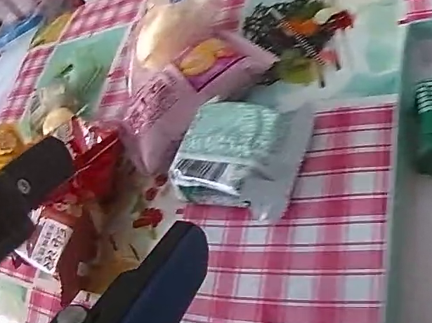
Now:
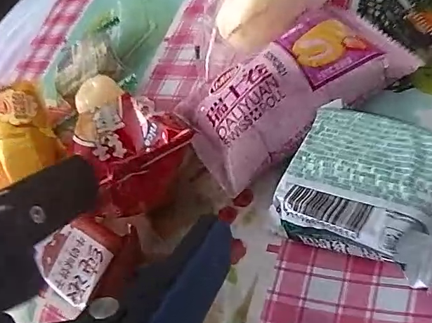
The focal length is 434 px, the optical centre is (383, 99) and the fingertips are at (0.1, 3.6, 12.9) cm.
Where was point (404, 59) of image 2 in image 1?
[262, 59]
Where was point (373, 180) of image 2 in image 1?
[228, 146]
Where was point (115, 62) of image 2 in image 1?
[72, 99]
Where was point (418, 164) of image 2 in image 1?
[258, 130]
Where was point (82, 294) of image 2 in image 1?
[53, 262]
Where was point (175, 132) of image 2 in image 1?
[106, 135]
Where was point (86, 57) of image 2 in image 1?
[50, 98]
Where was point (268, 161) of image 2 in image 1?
[172, 148]
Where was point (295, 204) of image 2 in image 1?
[182, 171]
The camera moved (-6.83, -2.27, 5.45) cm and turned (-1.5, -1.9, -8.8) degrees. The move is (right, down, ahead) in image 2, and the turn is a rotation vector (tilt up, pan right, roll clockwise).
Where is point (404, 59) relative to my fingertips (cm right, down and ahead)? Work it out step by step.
In image 1: (262, 59)
Lens distortion: small
Without the rotation = (262, 59) rotated by (1.5, 1.9, 8.8) degrees = (285, 31)
Shift in x = 285 - 404 = -119 px
Pixels from centre = 285 - 383 = -98 px
Depth = (focal length * move right - pixels from centre * move ahead) / shift = (434 * (-6.83) - (-98) * 5.45) / (-119) = (-2964.22 - (-534.1)) / (-119) = -2430.12 / (-119) = 20.4 cm
Right of the camera = (x - centre x) * depth / focal length = (404 - 383) * 20.4 / 434 = 1.0 cm
Down from the camera = (y - centre y) * depth / focal length = (59 - 99) * 20.4 / 434 = -1.9 cm
Offset = (right, down, depth) - fingertips = (1.0, -1.9, 20.4) - (0.1, 3.6, 12.9) = (0.9, -5.5, 7.5) cm
Between the fingers? no
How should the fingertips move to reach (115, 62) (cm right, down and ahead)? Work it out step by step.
In image 1: (72, 99)
Lens distortion: too large to triangulate
Estimated depth ≈ 24.5 cm
Right of the camera ≈ -17.6 cm
Down from the camera ≈ -2.4 cm
Offset = (right, down, depth) - fingertips = (-17.6, -2.4, 24.5) - (0.1, 3.6, 12.9) = (-17.7, -6.0, 11.6) cm
Between the fingers? no
